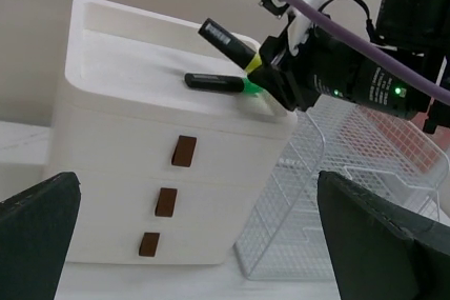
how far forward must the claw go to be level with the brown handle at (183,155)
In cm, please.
18.5 cm

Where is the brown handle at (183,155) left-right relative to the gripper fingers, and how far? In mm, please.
24 mm left

